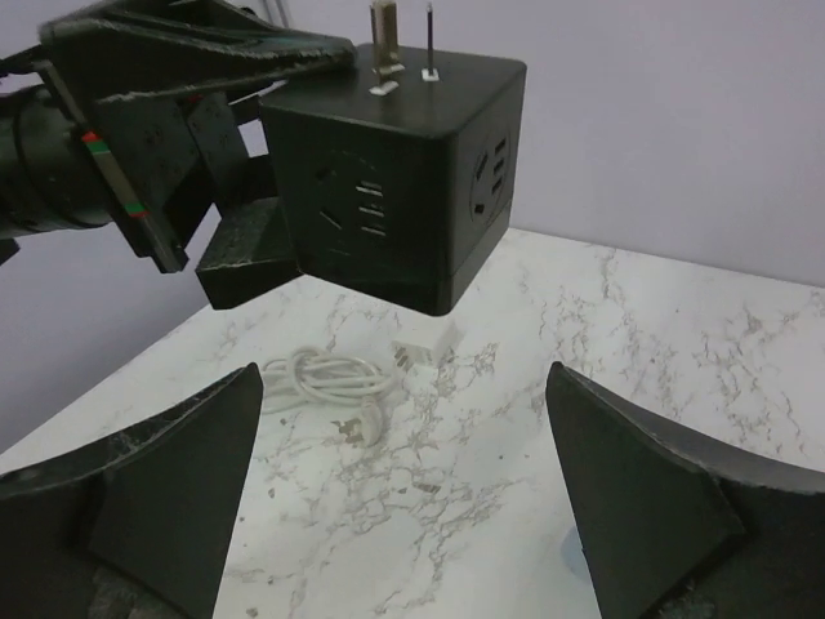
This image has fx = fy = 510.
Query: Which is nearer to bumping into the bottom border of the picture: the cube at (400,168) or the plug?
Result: The plug
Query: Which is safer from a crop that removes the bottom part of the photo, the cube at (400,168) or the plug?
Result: The cube
